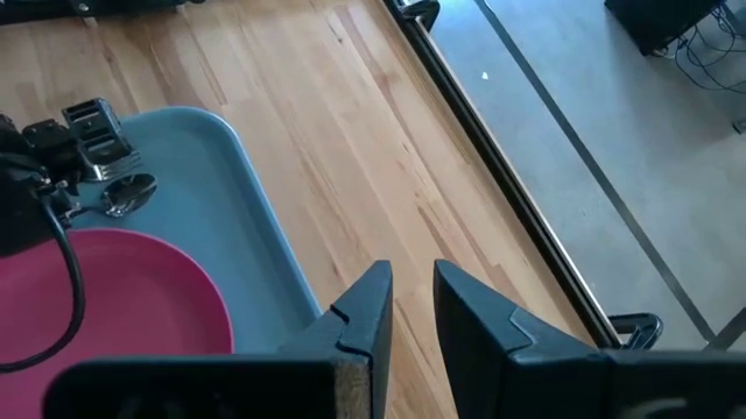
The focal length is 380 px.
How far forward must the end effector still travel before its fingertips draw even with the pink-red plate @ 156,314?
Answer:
Roughly 22.0 centimeters.
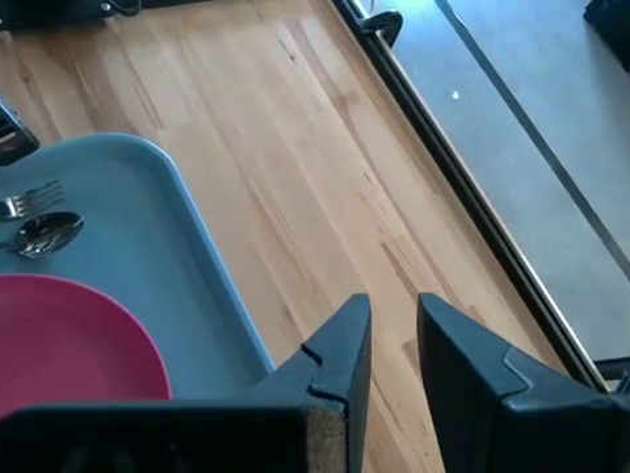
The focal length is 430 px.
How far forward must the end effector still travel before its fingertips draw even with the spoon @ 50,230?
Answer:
Roughly 27.3 centimeters.
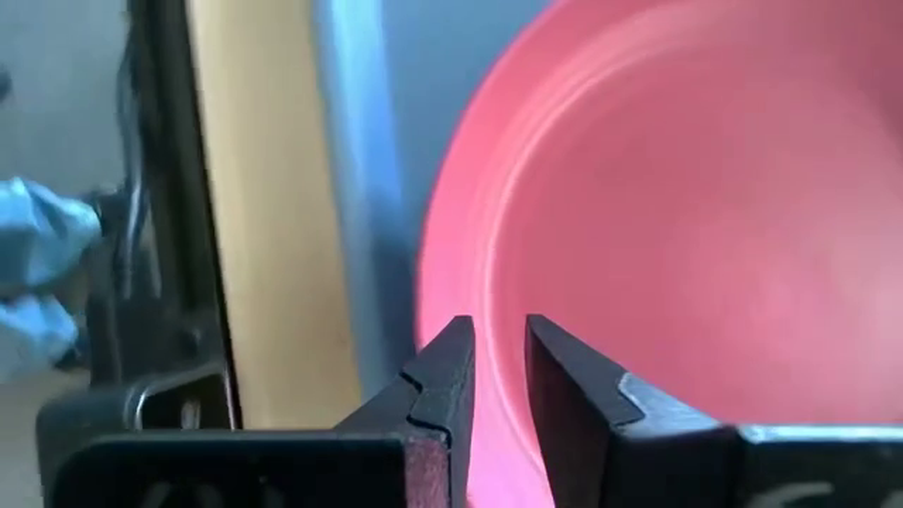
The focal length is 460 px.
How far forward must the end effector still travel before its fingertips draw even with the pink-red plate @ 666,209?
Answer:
Roughly 7.4 centimeters.
